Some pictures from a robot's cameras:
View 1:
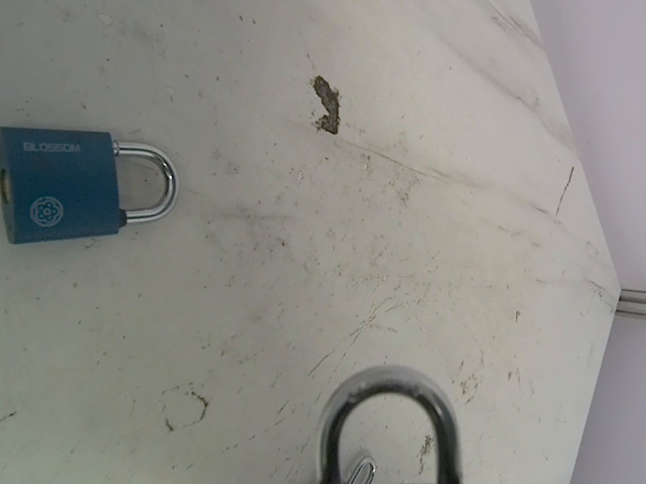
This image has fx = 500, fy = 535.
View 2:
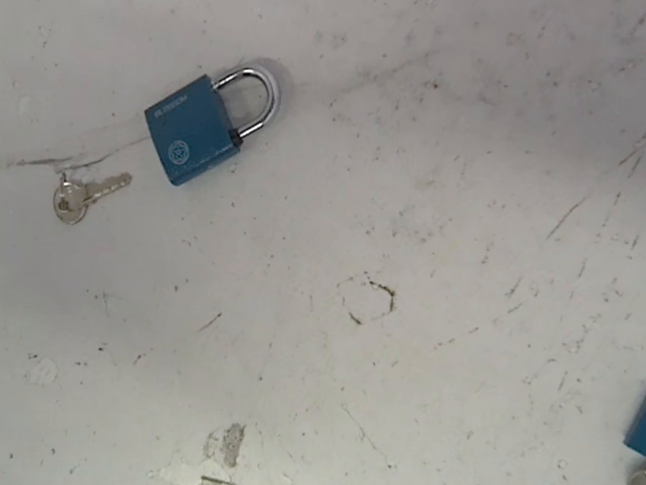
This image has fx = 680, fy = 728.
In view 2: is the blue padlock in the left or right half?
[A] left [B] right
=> A
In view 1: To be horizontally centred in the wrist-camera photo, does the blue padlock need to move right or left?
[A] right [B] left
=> A
